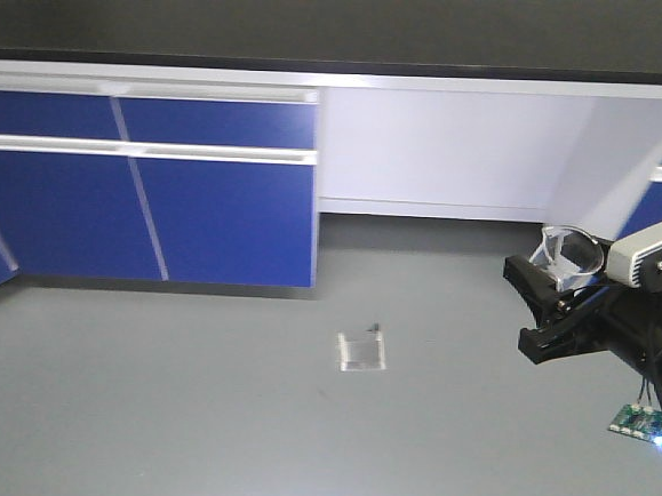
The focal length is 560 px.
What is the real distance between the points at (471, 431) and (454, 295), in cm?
39.8
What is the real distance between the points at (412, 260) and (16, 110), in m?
1.091
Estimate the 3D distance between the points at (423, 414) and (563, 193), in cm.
71.4
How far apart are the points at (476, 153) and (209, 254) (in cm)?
78.1
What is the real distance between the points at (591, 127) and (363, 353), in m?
0.800
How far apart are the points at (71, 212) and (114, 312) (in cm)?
35.7
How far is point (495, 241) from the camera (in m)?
1.738
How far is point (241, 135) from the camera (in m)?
1.136
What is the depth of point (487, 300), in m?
1.592
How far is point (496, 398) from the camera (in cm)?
142.4
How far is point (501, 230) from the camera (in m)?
1.765
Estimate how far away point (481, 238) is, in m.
1.756
